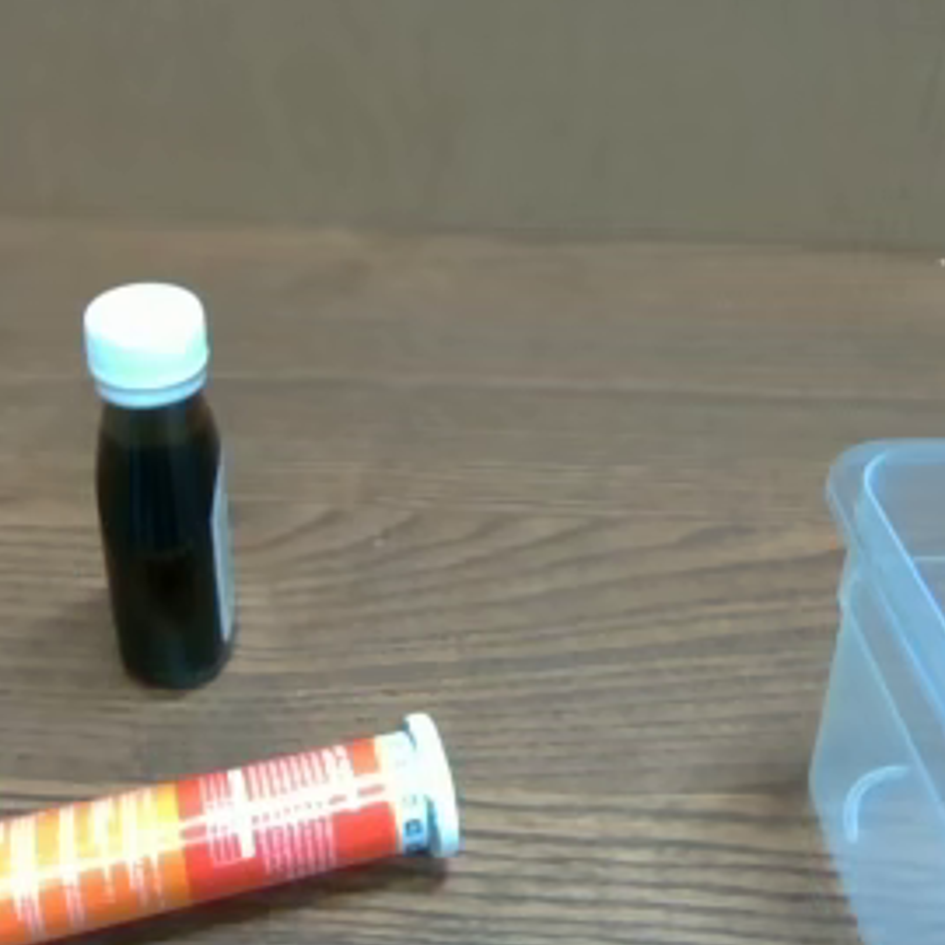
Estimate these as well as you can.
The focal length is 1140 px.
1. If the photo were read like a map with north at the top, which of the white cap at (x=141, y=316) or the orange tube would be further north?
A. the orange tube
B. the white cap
B
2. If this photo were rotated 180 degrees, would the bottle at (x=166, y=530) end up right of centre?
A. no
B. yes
B
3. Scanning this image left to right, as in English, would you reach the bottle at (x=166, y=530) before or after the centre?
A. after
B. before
B
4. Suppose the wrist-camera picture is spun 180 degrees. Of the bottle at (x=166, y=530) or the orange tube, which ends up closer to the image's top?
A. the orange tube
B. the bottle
A
